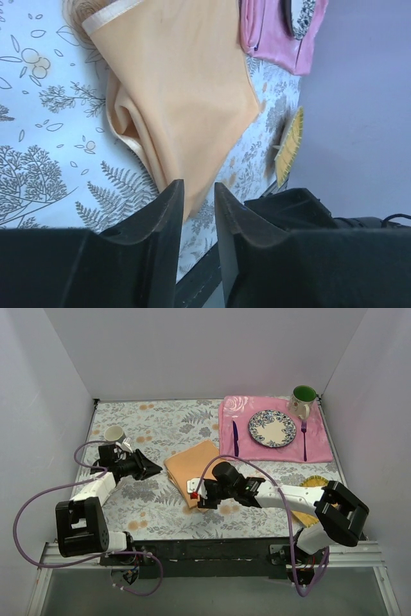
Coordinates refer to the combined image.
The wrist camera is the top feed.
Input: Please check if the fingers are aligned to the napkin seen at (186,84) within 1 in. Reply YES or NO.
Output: NO.
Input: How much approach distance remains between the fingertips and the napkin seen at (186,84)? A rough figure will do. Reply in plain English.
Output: Measured along the approach axis, the fingertips are short of the napkin seen at (186,84) by 6 in.
